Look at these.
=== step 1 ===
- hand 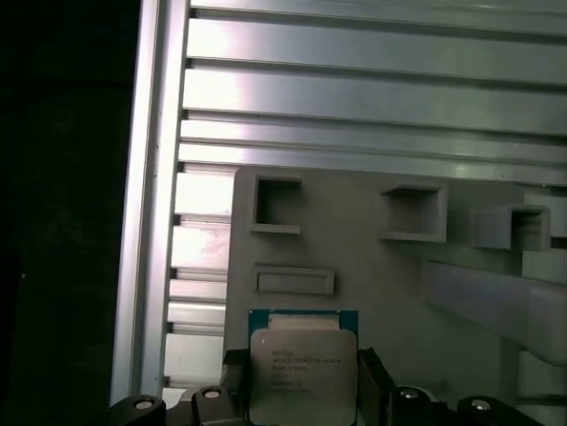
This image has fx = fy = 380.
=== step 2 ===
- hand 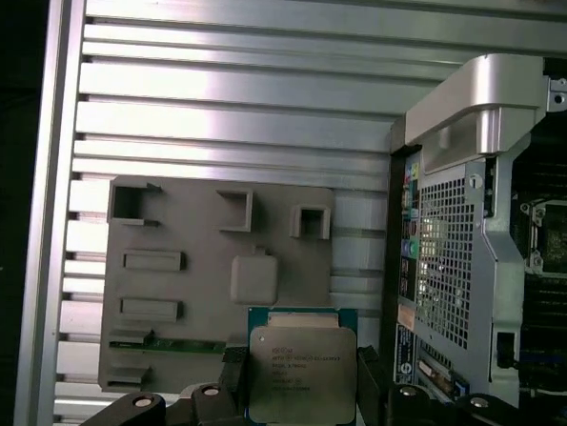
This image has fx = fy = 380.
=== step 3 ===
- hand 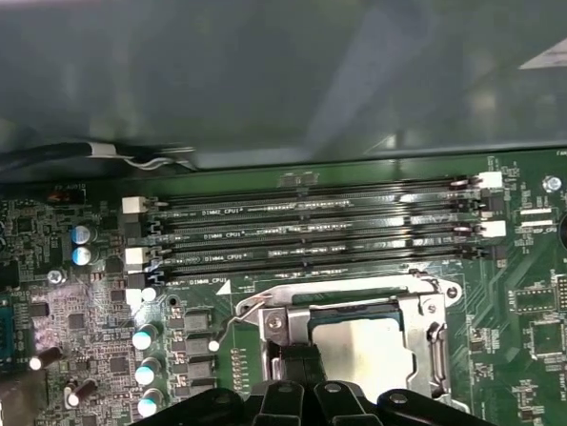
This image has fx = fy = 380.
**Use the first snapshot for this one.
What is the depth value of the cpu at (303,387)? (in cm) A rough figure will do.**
It's roughly 15 centimeters from the lens.

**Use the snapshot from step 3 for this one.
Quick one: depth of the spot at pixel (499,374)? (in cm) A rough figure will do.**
I'd say 18 centimeters.

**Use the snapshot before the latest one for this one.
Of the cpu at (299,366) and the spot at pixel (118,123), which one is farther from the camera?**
I think the spot at pixel (118,123).

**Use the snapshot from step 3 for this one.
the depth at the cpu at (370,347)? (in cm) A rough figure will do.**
The depth is 16 centimeters.

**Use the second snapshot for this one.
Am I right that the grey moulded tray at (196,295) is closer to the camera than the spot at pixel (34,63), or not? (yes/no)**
Yes.

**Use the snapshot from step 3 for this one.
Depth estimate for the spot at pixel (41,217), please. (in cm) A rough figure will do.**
Maybe 16 centimeters.

